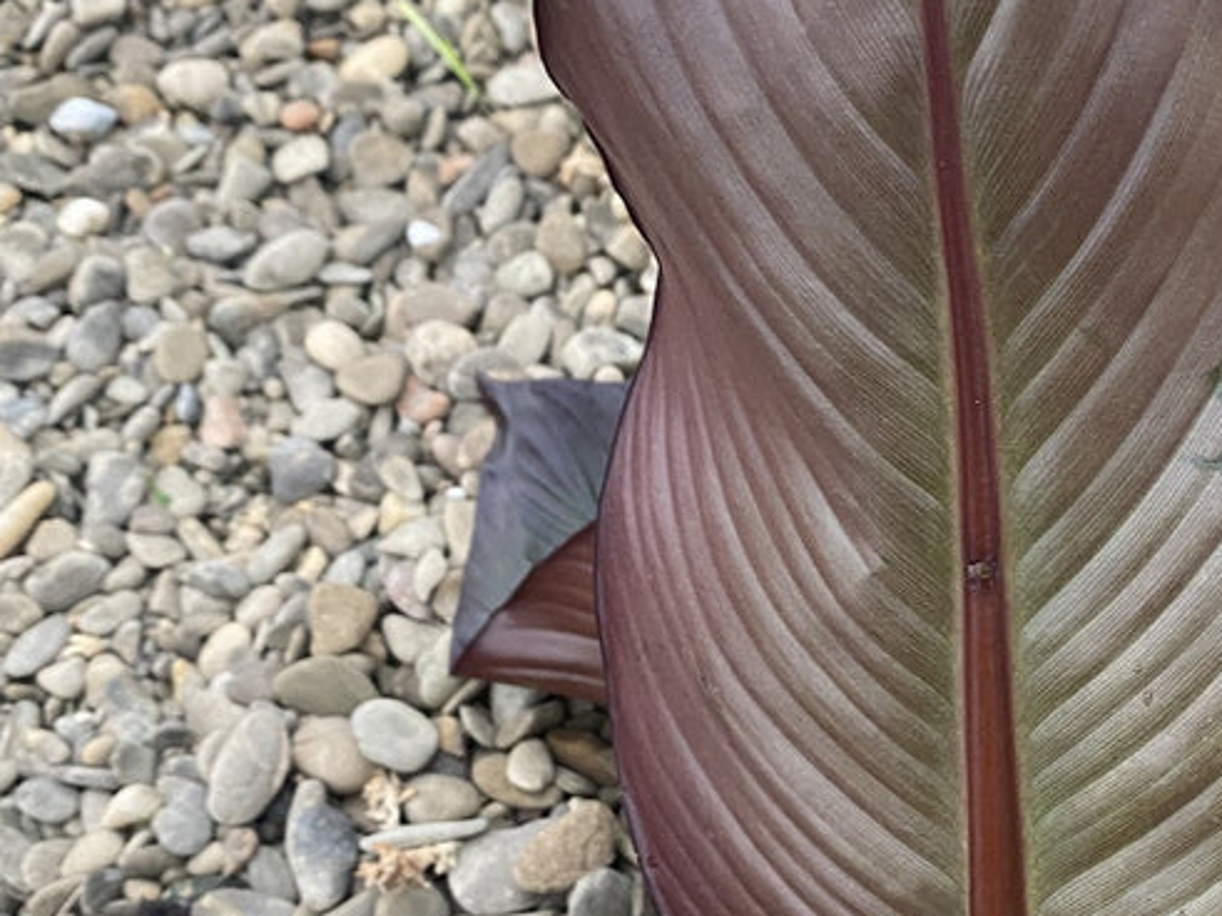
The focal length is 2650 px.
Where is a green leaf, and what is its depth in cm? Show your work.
Location: (538, 538)
Edge pixels: (521, 685), (556, 382)
Apparent span = √((556 − 521)² + (685 − 382)²) = 305 px
Physical span ≈ 8.5 cm
Distance from the camera = focal length × physical span ÷ apparent span = 2650 × 8.5 ÷ 305 = 73.9 cm
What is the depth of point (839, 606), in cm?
57.0
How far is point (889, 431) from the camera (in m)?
0.556
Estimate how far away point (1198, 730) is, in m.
0.558
